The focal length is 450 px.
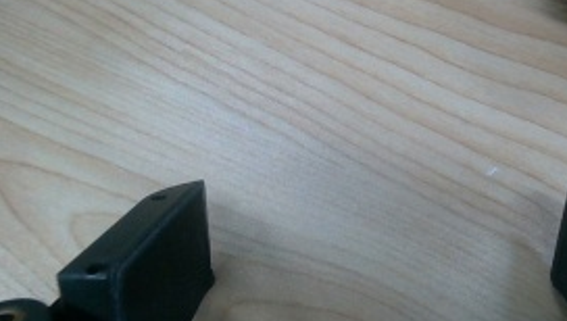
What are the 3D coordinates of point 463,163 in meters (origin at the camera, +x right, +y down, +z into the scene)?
(0.047, 0.001, 0.114)

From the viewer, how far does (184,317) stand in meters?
0.082

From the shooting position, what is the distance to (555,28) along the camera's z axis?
0.436 feet

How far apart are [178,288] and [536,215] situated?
8.4 cm

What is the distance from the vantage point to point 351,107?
0.126 m

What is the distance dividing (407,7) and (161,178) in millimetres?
91

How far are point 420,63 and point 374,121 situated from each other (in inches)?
0.99

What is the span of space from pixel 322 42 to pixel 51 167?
0.272 ft

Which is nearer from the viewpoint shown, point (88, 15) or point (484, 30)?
point (484, 30)

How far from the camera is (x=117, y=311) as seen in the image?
0.209ft

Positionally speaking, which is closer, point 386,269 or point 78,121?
point 386,269

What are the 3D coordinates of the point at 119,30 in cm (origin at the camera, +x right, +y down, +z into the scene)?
(-5.0, -4.0, 15.1)

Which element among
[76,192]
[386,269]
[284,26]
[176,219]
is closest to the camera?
[176,219]

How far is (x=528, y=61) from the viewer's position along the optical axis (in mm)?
128

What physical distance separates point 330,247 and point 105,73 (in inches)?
3.37

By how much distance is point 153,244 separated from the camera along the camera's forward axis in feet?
0.236

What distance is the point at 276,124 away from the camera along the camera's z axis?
0.126m

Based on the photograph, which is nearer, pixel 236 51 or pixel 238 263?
pixel 238 263

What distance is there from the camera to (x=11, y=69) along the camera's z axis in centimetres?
14.7

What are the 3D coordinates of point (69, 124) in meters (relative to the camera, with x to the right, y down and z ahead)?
(-0.059, -0.010, 0.134)

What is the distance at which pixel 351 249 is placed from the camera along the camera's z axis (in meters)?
0.106

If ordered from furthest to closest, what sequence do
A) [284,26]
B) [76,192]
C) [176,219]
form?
[284,26] → [76,192] → [176,219]

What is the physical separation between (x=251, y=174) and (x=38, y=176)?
5.6 cm
